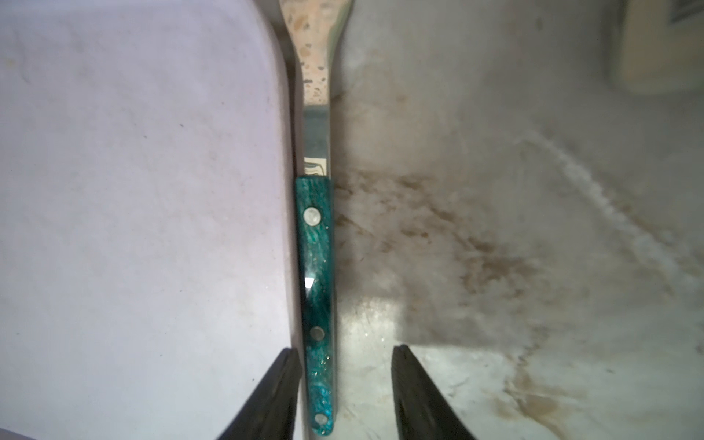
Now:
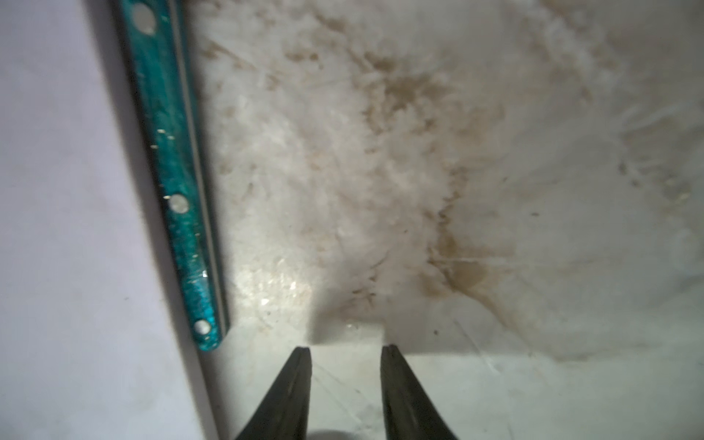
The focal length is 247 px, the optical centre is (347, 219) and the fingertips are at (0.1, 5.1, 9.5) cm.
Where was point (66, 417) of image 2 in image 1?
out of view
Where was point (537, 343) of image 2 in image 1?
out of view
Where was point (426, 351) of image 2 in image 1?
out of view
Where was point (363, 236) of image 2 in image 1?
[447, 363]
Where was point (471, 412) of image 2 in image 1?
out of view
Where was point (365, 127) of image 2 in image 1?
[461, 287]
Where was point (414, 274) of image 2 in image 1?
[490, 398]
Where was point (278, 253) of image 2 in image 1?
[370, 364]
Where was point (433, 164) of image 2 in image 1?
[518, 321]
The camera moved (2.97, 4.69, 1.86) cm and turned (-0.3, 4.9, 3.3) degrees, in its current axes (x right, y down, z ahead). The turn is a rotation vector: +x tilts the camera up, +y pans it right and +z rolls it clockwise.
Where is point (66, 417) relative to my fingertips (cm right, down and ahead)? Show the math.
Same point in image 1: out of view, so can't triangulate
Depth: about 12.8 cm
Right of the camera: about -14.6 cm
Down from the camera: about 9.6 cm
Offset = (right, down, depth) - fingertips = (-14.6, 9.6, 12.8) - (0.1, 5.1, 9.5) = (-14.7, 4.5, 3.3) cm
Is that point where the fingertips would close? no
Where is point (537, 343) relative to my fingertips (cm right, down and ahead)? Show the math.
Same point in image 1: out of view, so can't triangulate
Depth: about 9.3 cm
Right of the camera: about 7.2 cm
Down from the camera: about 4.4 cm
Offset = (right, down, depth) - fingertips = (7.2, 4.4, 9.3) - (0.1, 5.1, 9.5) = (7.1, -0.7, -0.2) cm
Is that point where the fingertips would close? no
